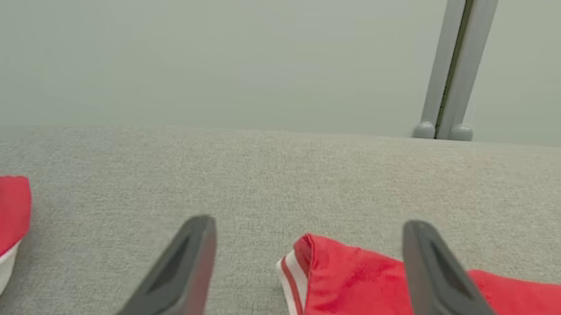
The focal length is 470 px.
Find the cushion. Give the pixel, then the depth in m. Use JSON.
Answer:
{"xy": [257, 168], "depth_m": 0.390}

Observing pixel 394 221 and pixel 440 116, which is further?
pixel 440 116

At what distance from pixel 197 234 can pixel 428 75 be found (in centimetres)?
80.8

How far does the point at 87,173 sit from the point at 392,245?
241 millimetres

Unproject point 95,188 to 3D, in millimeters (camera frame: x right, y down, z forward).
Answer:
(-137, 24, 352)

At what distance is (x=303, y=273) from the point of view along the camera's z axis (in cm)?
24.3

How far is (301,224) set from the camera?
0.32 metres

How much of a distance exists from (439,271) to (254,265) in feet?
0.66

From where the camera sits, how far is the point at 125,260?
280 millimetres

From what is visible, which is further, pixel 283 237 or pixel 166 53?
pixel 166 53

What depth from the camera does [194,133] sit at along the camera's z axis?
464mm

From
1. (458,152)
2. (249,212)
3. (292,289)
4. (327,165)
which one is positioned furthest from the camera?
(458,152)

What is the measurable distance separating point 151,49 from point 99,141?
409 mm

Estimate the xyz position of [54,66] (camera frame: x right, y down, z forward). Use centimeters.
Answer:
(-38.0, -15.2, 81.6)

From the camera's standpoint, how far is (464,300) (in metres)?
0.08

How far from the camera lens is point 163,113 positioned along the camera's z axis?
857 mm

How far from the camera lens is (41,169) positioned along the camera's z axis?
14.97 inches

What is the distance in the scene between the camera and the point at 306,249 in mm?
241
